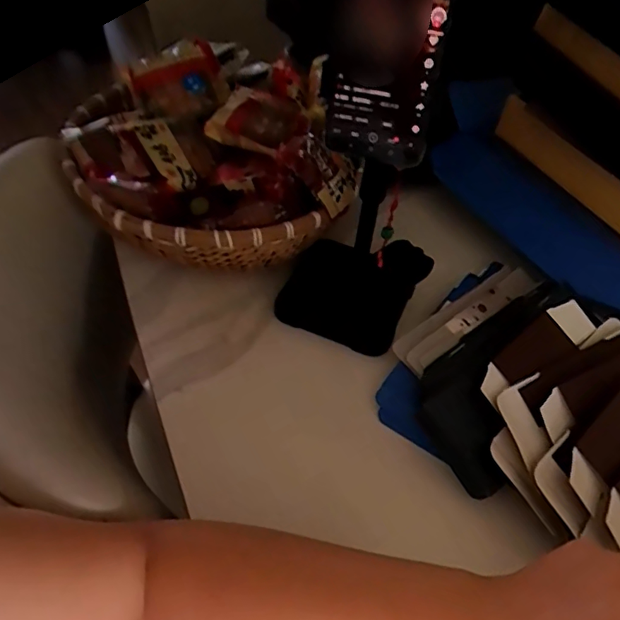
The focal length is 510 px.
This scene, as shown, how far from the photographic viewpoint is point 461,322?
1.581 feet

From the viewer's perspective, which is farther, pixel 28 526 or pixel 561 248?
pixel 561 248

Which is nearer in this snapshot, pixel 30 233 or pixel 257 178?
pixel 257 178

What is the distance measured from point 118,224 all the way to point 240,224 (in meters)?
0.123

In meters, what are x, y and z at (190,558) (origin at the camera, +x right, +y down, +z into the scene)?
(-0.072, 0.150, 0.307)

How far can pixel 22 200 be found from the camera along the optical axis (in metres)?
0.576

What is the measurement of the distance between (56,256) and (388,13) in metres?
0.558

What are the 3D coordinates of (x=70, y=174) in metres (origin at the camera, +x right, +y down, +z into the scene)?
(-0.252, -0.143, 0.535)

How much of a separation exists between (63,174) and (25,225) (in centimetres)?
15.5

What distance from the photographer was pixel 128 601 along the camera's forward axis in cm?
28.7

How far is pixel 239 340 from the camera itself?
505mm

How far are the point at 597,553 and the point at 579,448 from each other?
0.117m

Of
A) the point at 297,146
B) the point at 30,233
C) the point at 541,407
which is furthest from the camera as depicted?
the point at 30,233

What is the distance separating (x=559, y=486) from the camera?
373 mm

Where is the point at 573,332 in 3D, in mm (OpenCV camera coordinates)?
(233, 20, 452)

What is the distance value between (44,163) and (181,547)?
389 mm

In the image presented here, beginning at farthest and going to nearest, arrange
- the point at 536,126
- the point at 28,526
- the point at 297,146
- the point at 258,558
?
the point at 536,126
the point at 297,146
the point at 258,558
the point at 28,526

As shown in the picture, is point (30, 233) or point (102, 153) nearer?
point (102, 153)

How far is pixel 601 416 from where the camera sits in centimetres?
39.1

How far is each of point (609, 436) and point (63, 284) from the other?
0.730 metres

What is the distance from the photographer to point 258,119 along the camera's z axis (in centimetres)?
49.1

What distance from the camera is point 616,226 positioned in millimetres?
517

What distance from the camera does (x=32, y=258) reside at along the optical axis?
708 mm
